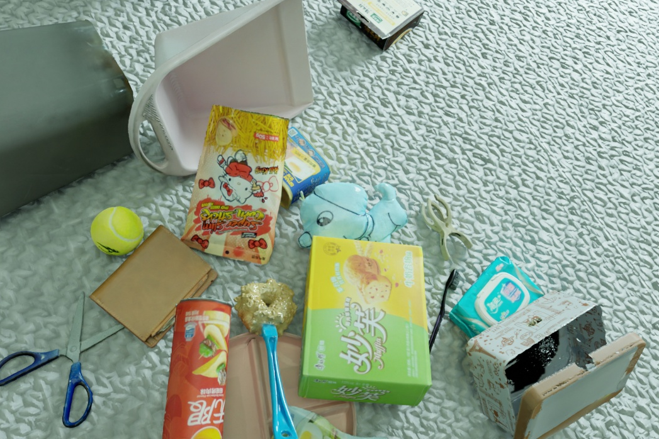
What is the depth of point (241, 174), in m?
0.763
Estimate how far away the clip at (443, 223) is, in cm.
88.9
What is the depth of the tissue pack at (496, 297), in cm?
83.9
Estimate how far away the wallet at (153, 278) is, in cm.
76.5
